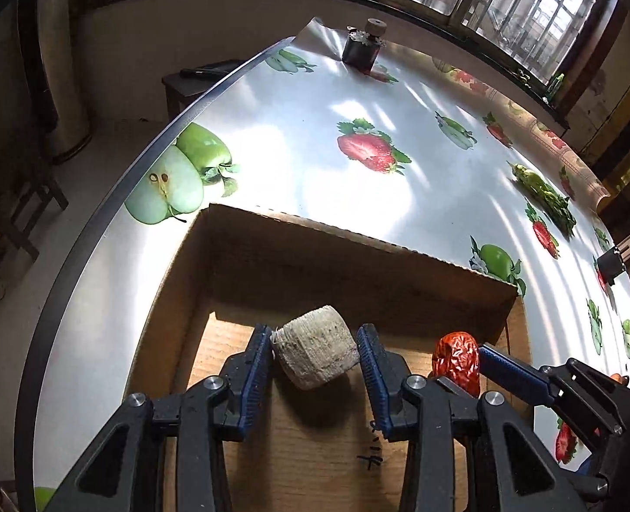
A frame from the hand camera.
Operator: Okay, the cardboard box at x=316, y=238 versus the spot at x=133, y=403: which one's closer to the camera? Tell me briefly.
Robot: The spot at x=133, y=403, by the look of it.
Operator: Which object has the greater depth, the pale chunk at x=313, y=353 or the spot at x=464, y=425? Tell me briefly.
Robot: It would be the pale chunk at x=313, y=353.
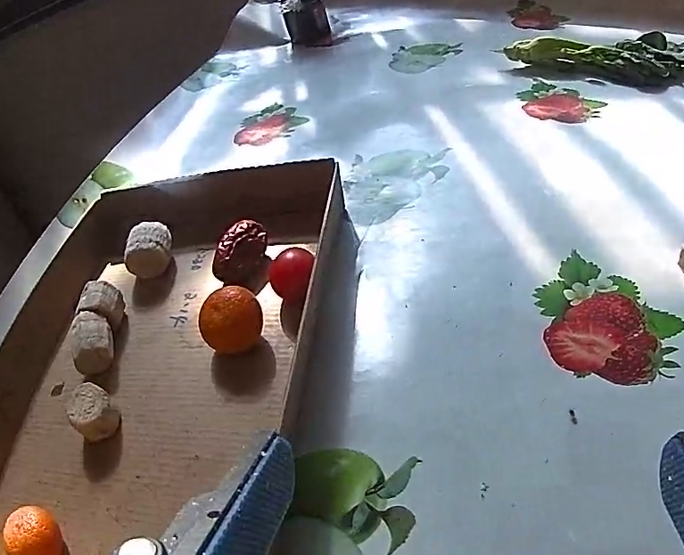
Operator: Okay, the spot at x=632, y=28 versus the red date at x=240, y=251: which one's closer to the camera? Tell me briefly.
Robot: The red date at x=240, y=251, by the look of it.
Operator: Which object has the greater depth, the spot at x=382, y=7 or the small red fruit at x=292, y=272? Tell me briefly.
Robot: It would be the spot at x=382, y=7.
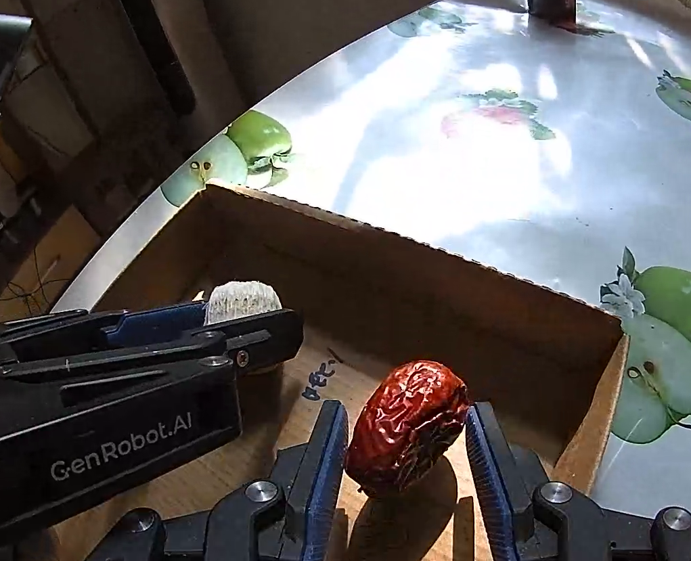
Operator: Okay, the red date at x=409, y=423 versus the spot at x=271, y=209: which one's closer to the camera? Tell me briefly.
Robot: The red date at x=409, y=423, by the look of it.
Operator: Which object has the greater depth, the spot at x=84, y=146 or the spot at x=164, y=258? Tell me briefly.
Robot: It would be the spot at x=84, y=146.
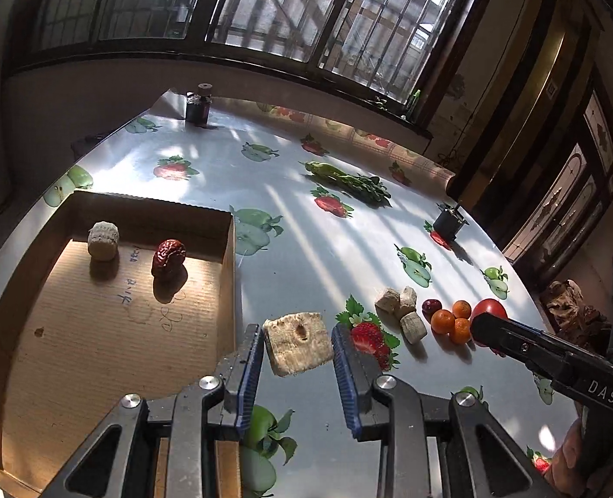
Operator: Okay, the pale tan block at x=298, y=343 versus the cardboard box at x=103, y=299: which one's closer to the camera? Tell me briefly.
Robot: The pale tan block, by the look of it.
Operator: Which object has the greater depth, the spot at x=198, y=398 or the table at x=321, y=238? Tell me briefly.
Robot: It would be the table at x=321, y=238.
